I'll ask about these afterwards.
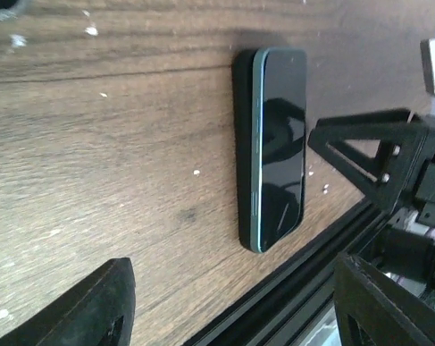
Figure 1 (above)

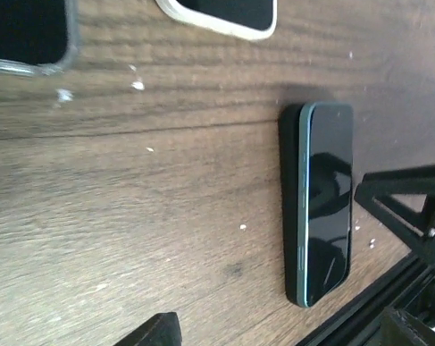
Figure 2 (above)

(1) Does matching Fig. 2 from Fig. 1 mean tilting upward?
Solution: yes
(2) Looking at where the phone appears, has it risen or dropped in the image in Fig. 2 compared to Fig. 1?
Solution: dropped
